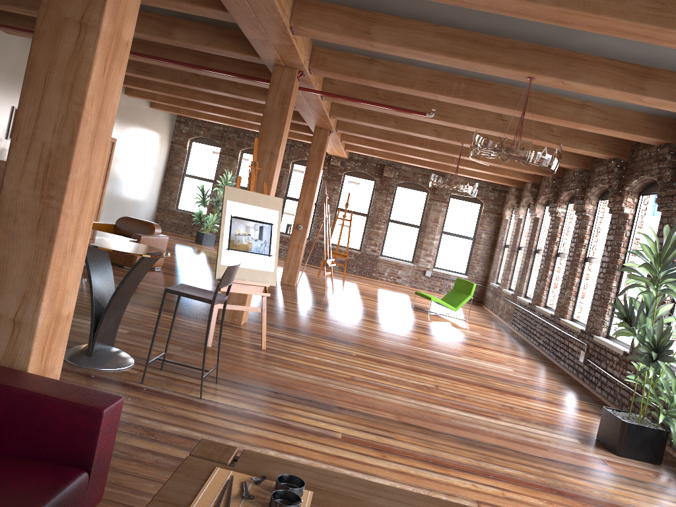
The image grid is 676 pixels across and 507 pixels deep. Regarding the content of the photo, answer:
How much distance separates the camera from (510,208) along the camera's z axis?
15.2 meters

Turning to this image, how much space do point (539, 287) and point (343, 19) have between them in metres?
7.40

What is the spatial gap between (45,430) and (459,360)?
20.2 ft

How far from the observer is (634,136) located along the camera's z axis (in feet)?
21.9

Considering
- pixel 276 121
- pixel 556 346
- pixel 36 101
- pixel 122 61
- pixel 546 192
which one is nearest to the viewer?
pixel 36 101

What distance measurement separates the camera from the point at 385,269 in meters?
16.0

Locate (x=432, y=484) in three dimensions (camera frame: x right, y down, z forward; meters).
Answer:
(0.59, 1.61, 3.66)

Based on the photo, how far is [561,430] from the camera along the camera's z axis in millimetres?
5488

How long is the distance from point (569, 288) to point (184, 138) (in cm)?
1111

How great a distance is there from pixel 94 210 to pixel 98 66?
2.18ft

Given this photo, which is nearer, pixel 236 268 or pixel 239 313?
pixel 236 268

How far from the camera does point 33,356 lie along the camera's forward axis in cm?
249

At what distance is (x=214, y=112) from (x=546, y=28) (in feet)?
30.3

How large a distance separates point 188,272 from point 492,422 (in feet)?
20.8

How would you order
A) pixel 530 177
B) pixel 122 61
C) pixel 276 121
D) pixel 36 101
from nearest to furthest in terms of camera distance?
1. pixel 36 101
2. pixel 122 61
3. pixel 276 121
4. pixel 530 177

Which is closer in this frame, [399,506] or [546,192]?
[399,506]

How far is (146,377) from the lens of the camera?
14.5 ft

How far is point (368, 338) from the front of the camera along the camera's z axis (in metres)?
7.80

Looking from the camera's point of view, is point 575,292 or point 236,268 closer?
point 236,268

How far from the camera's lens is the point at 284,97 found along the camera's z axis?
22.4ft

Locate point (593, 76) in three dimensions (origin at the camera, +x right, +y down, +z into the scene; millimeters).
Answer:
(2257, -1323, 5173)

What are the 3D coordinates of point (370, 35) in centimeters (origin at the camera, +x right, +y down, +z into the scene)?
(30, -173, 531)

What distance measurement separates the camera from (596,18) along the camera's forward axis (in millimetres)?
3795
